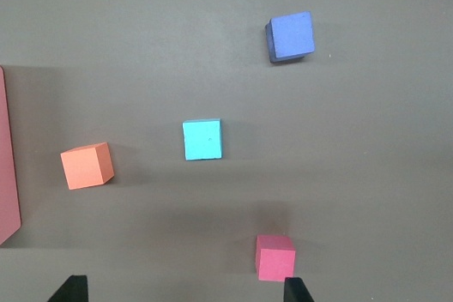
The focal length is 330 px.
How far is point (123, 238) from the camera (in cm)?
62.6
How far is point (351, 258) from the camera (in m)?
0.62
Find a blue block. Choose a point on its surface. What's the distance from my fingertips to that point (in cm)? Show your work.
Where the fingertips would meet: at (187, 284), depth ≈ 16.4 cm
Blue block: at (201, 133), depth ≈ 52.2 cm
Ahead = object depth − fingertip depth = 52.2 − 16.4 = 35.8 cm
Right of the fingertips ≈ -0.1 cm
Down from the fingertips ≈ -10.2 cm
Straight-line distance = √(ahead² + right² + down²) = √(35.8² + (-0.1)² + (-10.2)²) = 37.2 cm
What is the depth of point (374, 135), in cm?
57.4
